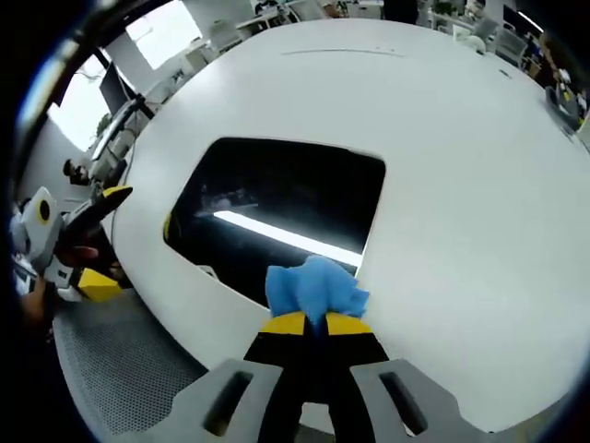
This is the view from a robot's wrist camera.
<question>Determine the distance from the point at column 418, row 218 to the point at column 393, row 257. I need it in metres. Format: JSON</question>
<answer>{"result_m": 0.04}</answer>
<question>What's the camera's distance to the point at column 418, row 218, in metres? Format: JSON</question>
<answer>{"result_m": 0.14}</answer>
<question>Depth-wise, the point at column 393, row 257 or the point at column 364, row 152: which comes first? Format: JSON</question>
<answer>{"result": "point at column 393, row 257"}</answer>
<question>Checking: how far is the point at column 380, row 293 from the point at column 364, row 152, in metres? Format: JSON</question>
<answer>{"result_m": 0.13}</answer>
